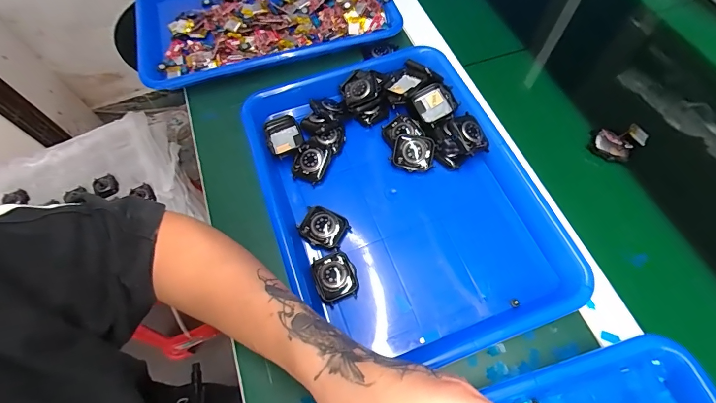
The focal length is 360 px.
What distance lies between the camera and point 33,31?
1026mm

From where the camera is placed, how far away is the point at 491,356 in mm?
312

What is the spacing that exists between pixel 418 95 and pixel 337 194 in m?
0.14

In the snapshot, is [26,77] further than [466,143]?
Yes

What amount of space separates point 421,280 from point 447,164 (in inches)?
5.04

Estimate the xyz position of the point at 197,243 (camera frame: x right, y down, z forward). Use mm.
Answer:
(-128, 33, 288)

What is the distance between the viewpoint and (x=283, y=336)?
0.23 metres

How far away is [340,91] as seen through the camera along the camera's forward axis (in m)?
0.43

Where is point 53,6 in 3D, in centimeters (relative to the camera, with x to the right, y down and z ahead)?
(-85.3, -54.6, 101.5)

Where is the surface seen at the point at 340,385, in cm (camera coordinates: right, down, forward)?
(-1.0, 10.5, 20.7)

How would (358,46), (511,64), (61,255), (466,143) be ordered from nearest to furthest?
1. (61,255)
2. (466,143)
3. (358,46)
4. (511,64)

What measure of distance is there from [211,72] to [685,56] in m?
0.72

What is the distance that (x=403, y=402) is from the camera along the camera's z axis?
0.622 feet

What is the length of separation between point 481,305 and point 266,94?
0.32m

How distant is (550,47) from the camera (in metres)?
0.83

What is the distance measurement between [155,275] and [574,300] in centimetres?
34.8

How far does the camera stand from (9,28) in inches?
39.03

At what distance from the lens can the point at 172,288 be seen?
11.42 inches

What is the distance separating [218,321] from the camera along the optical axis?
279mm

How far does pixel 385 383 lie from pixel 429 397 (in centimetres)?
2.5

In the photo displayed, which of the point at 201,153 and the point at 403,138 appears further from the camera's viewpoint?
the point at 201,153

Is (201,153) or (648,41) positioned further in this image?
(648,41)

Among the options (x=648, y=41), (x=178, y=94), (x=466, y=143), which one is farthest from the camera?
(x=178, y=94)
